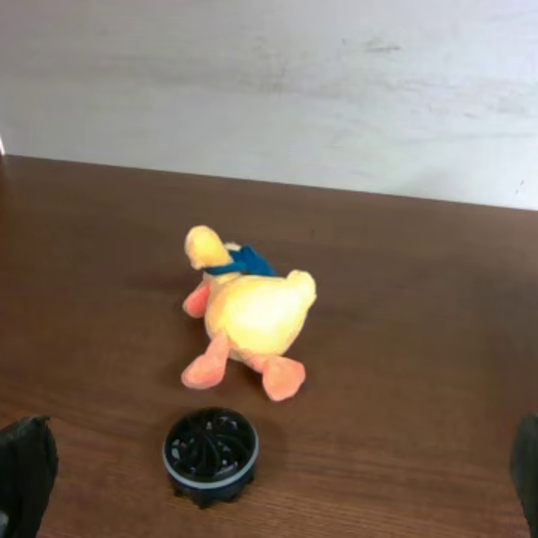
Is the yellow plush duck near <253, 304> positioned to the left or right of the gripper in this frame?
The answer is left.
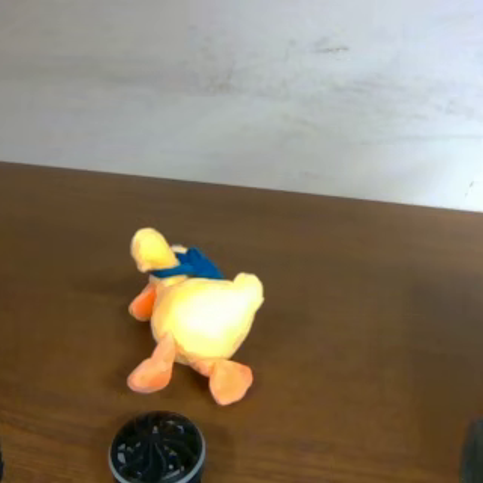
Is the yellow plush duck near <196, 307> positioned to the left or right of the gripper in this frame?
The answer is left.
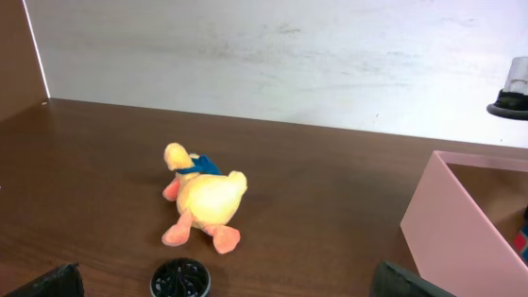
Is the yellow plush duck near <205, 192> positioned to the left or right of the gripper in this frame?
The answer is left.
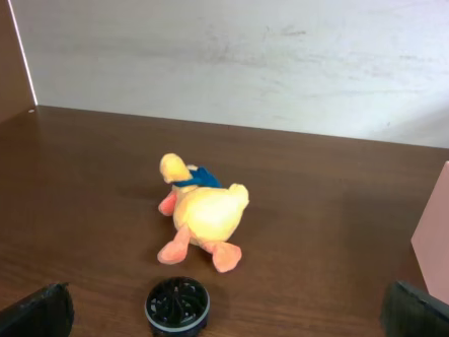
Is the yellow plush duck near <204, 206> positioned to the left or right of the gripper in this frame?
The answer is left.
